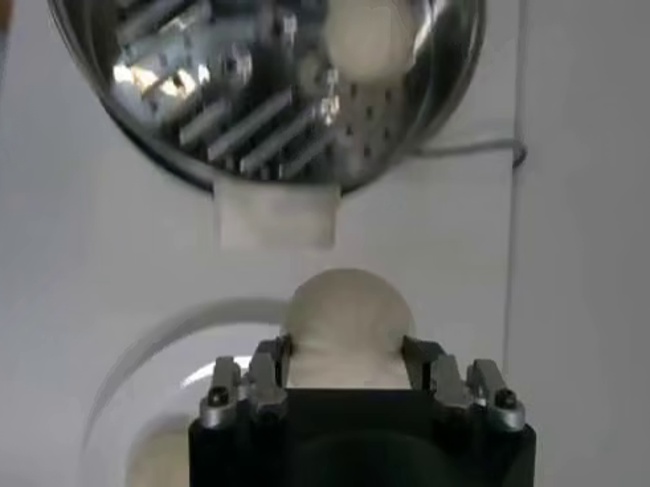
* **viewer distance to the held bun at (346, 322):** 0.217 meters.
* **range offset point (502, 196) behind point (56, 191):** 0.107 meters.
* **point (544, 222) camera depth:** 0.562 meters.
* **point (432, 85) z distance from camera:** 0.359 meters.
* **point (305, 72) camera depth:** 0.364 meters.
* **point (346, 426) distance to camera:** 0.142 meters.
